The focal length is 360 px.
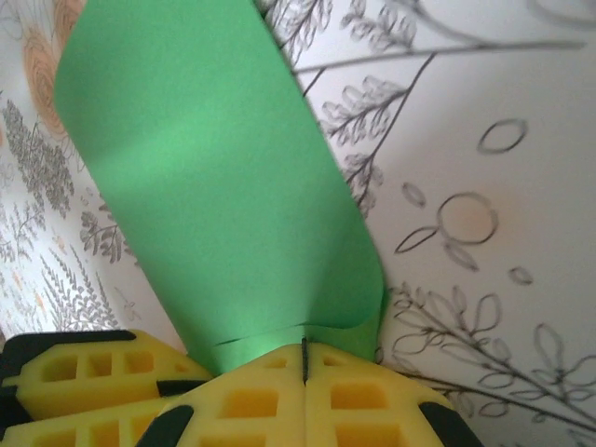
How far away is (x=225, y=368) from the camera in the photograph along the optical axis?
0.126 metres

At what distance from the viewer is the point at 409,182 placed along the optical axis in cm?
6.3

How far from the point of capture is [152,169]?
0.112 metres

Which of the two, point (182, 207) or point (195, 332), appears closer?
point (182, 207)

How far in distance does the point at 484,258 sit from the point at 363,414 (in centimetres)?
3.2

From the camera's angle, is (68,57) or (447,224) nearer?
(447,224)

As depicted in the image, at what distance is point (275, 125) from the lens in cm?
7.8

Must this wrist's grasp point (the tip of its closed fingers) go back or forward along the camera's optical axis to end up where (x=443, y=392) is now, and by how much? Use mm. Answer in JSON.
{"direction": "back", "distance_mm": 21}

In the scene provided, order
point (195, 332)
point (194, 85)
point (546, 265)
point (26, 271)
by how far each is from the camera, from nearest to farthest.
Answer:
1. point (546, 265)
2. point (194, 85)
3. point (195, 332)
4. point (26, 271)

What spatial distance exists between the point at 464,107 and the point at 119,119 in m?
0.103

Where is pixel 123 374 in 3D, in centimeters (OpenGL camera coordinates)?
(-5.9, -5.1, -12.0)

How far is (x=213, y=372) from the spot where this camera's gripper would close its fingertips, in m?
0.054

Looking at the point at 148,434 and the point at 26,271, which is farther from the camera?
the point at 26,271

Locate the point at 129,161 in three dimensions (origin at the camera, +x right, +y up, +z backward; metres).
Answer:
(-0.056, 0.020, -0.120)

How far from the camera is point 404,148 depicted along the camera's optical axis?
6.2cm

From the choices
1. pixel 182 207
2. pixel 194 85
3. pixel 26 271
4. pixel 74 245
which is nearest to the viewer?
pixel 194 85

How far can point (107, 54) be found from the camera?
0.343ft

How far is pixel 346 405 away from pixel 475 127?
5.6cm

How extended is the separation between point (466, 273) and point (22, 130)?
0.732 feet

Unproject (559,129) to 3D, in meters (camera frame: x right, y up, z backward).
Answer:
(0.034, 0.012, -0.048)

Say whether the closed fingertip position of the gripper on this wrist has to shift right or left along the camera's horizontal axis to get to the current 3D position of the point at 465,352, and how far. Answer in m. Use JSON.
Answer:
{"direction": "right", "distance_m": 0.029}

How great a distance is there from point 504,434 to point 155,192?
10.9 cm

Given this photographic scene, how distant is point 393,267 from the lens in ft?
0.231

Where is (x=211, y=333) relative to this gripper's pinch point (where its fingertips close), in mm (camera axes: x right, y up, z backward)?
(-32, -2, -31)

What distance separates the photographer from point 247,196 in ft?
0.295

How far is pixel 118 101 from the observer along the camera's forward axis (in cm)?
11.1

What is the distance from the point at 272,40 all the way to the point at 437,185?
43 mm
